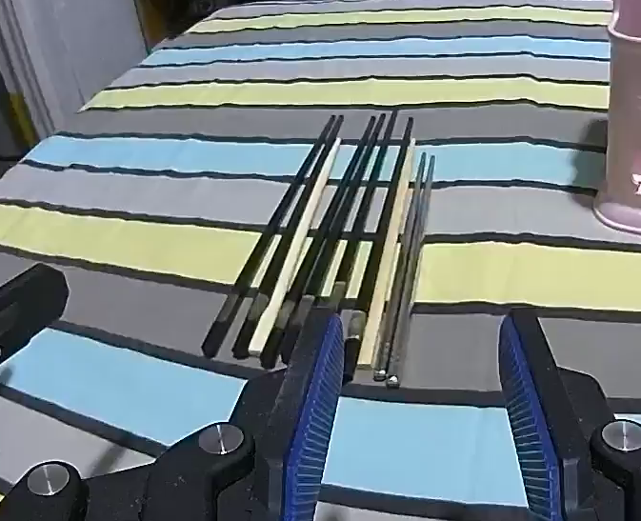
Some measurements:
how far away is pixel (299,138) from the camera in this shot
I'd estimate 43.3 centimetres.

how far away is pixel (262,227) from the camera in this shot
I'd estimate 35.5 centimetres.

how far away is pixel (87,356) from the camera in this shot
I'd estimate 29.6 centimetres.

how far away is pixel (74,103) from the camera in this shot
I'd estimate 140.0 centimetres.

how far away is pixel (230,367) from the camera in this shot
I'd estimate 27.5 centimetres.

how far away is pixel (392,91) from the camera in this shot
I'd estimate 46.2 centimetres.

